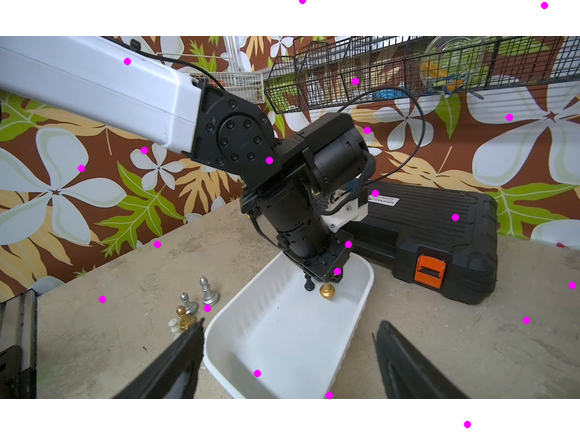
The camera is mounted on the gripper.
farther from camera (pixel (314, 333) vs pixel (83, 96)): pixel (314, 333)
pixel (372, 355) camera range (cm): 27.0
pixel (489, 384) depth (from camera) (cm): 23.0
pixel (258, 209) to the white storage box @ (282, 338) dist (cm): 19.7
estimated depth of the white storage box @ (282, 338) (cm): 30.4
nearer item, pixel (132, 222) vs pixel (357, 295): pixel (357, 295)
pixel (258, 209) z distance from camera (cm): 21.9
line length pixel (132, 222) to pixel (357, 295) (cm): 65.7
